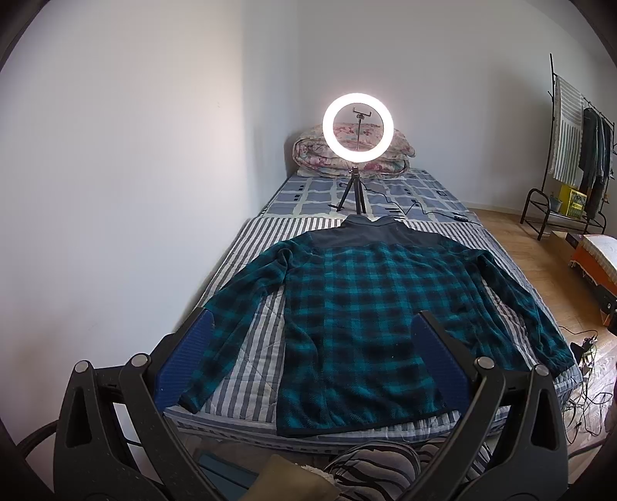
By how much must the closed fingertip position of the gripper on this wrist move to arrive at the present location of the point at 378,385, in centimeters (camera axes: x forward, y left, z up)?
(21.1, -11.9, -20.6)

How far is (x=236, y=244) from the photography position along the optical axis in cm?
76.7

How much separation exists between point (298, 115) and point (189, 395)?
1868mm

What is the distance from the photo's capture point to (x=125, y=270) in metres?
0.334

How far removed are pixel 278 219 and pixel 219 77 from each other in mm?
568

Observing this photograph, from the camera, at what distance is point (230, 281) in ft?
1.941

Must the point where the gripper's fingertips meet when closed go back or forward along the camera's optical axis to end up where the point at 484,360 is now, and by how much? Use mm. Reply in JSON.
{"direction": "back", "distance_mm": 67}

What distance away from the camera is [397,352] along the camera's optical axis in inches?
15.48

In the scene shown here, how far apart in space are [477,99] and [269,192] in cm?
189.7

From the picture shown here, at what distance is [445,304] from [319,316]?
1.005 feet

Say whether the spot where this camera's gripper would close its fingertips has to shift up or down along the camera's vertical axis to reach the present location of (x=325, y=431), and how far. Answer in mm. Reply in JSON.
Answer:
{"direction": "down", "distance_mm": 250}

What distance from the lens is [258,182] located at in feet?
3.298

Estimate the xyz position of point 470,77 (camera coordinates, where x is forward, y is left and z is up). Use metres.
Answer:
(1.250, -1.346, 1.409)

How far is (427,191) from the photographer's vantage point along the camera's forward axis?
125.7cm

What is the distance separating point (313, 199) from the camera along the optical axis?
1.164 m

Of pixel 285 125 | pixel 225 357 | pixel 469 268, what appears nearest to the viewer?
pixel 225 357

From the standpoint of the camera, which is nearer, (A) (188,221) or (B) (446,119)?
(A) (188,221)

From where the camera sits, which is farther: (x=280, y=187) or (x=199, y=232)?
(x=280, y=187)

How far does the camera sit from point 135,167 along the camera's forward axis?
1.097 feet

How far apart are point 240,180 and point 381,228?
538 mm

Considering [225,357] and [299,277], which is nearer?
[225,357]

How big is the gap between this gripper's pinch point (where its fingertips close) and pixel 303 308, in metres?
0.394

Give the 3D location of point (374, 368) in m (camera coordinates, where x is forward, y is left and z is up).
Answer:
(0.373, -0.116, -0.221)

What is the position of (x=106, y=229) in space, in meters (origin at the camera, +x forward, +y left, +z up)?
(0.286, 0.339, 0.026)

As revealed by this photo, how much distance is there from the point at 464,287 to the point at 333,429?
1.546 ft

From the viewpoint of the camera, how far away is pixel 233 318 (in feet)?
1.588

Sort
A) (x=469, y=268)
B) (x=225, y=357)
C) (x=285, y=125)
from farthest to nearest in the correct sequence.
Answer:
(x=285, y=125), (x=469, y=268), (x=225, y=357)
